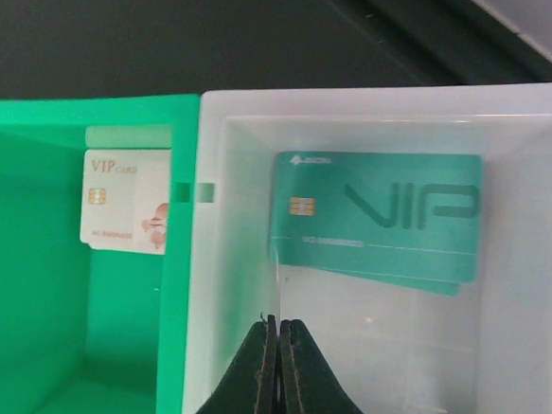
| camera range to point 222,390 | 0.061 metres |
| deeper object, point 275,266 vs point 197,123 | point 275,266 |
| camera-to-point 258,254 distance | 0.164 metres |
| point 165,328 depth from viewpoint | 0.130 metres |
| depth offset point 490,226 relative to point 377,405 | -0.030 metres |
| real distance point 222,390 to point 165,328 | 0.076 metres |
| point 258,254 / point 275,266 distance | 0.026 metres |
